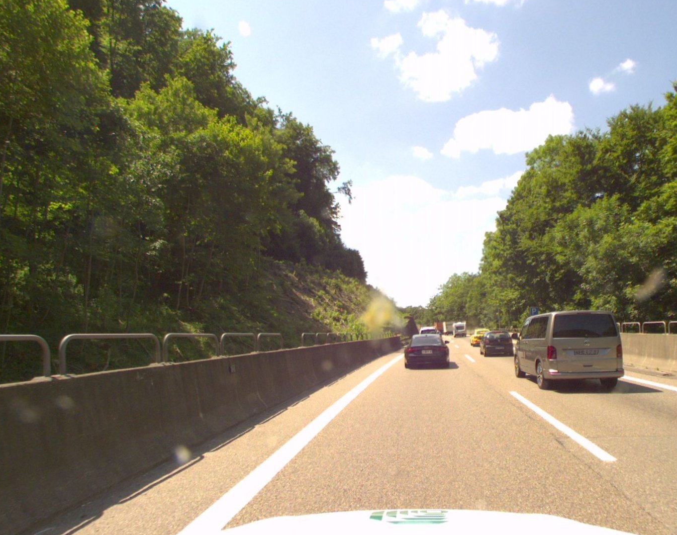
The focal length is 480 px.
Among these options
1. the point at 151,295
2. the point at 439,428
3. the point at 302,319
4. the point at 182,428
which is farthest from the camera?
the point at 302,319

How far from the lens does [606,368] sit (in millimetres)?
10010

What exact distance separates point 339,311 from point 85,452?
58.3 meters

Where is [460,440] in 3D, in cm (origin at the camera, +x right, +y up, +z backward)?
(169, -236, -630)

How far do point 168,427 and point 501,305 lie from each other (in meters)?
61.0

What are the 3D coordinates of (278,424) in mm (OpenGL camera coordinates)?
(-978, -2610, -8009)

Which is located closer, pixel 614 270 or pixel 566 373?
pixel 566 373

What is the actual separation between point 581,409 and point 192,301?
39.8m

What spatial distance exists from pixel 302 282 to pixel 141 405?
203 ft

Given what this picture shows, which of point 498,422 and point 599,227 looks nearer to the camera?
point 498,422

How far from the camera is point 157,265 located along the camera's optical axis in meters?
46.4

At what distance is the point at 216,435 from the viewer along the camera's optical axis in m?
7.18

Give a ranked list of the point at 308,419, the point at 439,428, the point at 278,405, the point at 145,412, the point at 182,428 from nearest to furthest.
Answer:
the point at 145,412 < the point at 182,428 < the point at 439,428 < the point at 308,419 < the point at 278,405

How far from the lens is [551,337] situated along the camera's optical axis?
10.4 m

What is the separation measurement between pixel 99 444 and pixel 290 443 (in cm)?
245

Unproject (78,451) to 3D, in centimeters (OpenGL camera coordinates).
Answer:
(-242, -172, -472)

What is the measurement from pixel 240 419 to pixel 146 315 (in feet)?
108

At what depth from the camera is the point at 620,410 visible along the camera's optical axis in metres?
7.89

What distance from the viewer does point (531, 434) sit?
644cm

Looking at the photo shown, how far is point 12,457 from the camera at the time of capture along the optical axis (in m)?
4.06

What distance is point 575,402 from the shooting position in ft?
29.7

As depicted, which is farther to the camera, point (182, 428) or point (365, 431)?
point (365, 431)

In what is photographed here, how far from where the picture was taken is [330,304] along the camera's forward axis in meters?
63.8
